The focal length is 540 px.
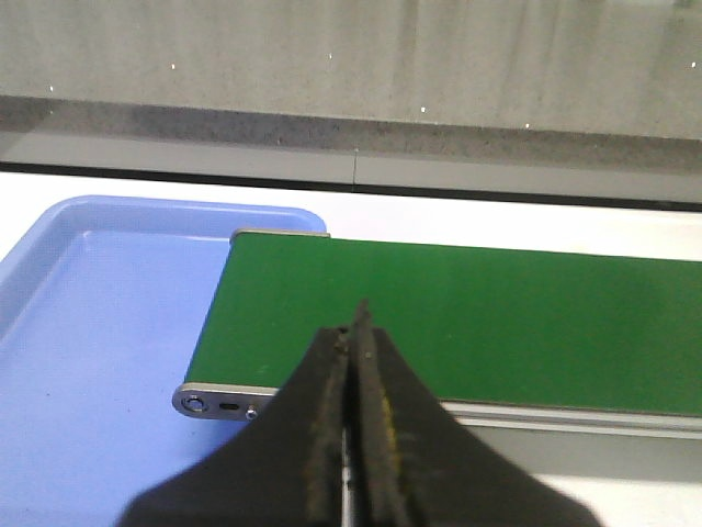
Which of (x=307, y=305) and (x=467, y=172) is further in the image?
(x=467, y=172)

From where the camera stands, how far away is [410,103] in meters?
0.631

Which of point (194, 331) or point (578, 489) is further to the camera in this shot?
point (194, 331)

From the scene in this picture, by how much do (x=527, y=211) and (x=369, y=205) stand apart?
7.00 inches

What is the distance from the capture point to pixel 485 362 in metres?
0.343

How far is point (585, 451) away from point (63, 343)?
1.279 ft

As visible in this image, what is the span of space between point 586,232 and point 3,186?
24.56 inches

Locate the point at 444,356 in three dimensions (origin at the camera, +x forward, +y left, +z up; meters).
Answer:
(0.345, -0.059, -0.075)

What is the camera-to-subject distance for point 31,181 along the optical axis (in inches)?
23.17

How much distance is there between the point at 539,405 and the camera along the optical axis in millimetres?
320

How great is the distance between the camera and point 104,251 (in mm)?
503

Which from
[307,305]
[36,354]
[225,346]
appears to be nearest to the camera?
[225,346]

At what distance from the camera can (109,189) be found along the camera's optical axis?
590 mm

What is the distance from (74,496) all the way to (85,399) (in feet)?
0.233

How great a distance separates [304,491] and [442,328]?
31.1 centimetres

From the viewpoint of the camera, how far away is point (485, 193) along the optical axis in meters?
0.630

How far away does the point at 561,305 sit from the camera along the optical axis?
387mm

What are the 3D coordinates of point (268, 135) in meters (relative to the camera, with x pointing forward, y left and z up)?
(0.580, 0.090, 0.112)

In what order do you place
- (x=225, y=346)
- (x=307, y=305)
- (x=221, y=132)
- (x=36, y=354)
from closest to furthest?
(x=225, y=346)
(x=307, y=305)
(x=36, y=354)
(x=221, y=132)

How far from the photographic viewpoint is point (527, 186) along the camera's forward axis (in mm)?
620

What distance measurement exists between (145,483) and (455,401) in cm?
19.6

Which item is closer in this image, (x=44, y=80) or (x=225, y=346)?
(x=225, y=346)

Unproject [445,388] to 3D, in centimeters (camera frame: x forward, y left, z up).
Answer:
(32.5, -5.7, -9.0)
